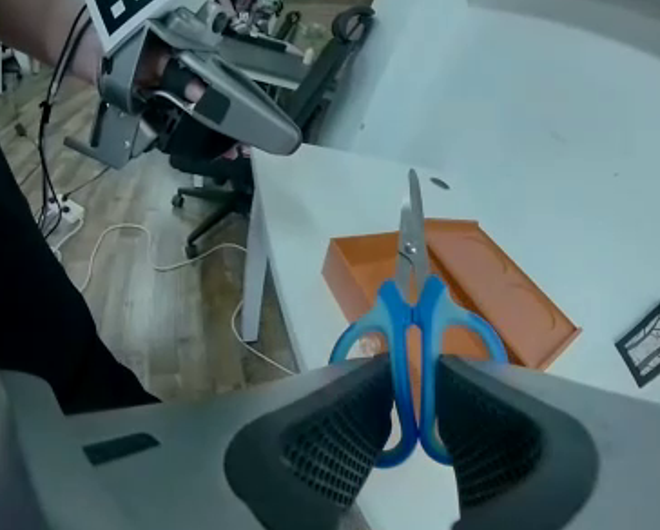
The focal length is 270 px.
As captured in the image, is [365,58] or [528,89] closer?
[528,89]

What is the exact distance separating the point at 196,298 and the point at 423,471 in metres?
1.427

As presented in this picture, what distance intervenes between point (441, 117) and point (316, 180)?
78.1 cm

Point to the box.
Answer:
(463, 298)

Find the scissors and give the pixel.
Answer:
(412,305)

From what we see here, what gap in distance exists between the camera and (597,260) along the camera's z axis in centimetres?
52.9

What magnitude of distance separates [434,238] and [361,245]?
0.128 m

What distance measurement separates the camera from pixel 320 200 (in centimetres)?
58.6

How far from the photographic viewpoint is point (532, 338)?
322 millimetres

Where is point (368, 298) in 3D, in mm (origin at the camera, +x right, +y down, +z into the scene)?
(46, 42, 338)

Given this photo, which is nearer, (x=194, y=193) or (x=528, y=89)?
(x=528, y=89)

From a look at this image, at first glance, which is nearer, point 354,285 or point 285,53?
point 354,285

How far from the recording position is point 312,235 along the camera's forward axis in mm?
502

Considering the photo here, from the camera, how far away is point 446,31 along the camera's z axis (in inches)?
35.30

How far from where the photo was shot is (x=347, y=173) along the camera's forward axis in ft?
2.324

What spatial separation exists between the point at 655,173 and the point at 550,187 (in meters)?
0.315

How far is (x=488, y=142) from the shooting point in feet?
2.693

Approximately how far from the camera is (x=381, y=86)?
3.549 feet

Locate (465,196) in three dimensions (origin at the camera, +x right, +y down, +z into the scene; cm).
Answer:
(49.8, -24.9, 91.5)
